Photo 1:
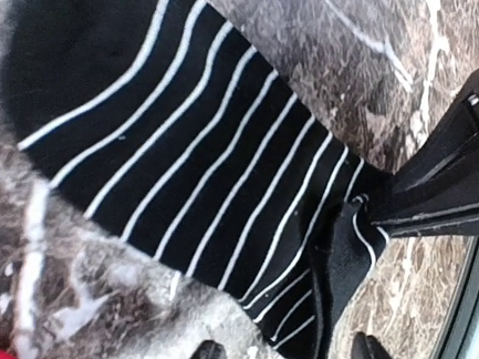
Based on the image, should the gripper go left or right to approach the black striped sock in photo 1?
left

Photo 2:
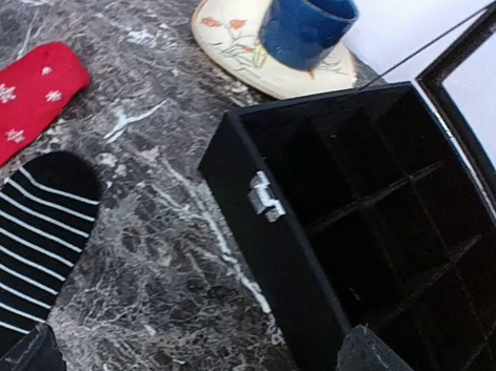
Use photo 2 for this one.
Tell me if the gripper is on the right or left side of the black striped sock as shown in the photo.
right

